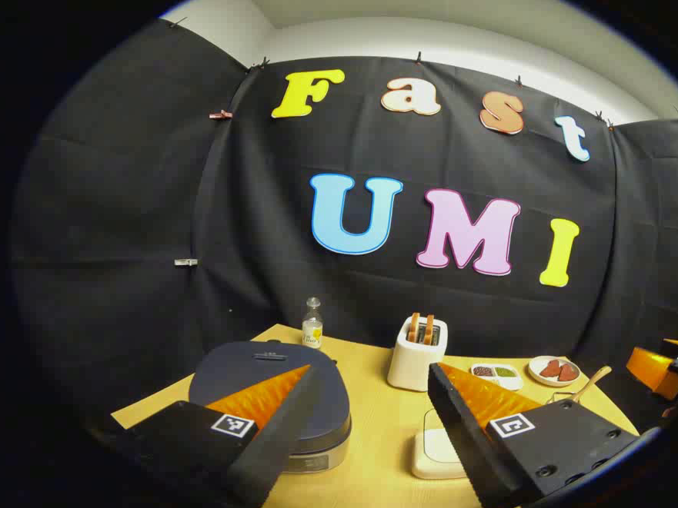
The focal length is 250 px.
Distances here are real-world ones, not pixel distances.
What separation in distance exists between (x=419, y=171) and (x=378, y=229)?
276 millimetres

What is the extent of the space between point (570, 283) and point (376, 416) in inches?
31.44

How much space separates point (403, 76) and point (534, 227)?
86.1 cm

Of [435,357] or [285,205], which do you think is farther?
[285,205]

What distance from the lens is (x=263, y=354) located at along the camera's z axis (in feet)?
1.31

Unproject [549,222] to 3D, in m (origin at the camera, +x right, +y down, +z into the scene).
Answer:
(0.704, -0.125, 0.599)

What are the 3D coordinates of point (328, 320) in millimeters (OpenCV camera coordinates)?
(-45, 283, 891)

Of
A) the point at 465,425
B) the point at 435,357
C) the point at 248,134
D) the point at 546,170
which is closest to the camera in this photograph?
the point at 465,425

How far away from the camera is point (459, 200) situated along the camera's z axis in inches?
29.16

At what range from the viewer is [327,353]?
0.72 meters

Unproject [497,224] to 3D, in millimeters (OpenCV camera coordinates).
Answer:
(528, -117, 697)

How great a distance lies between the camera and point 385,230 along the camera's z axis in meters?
0.83

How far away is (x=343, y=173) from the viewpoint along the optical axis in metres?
0.86

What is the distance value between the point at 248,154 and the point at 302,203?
0.37 metres

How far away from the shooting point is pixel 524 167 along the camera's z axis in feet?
2.03

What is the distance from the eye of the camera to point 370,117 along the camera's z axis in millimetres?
811

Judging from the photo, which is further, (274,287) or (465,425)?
(274,287)

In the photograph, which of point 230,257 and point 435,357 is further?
point 230,257

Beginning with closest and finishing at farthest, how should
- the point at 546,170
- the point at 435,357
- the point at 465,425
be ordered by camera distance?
1. the point at 465,425
2. the point at 435,357
3. the point at 546,170

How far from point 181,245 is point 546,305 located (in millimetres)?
1444

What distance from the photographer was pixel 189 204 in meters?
0.90

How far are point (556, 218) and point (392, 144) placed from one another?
66.3cm

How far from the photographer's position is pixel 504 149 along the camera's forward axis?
642mm
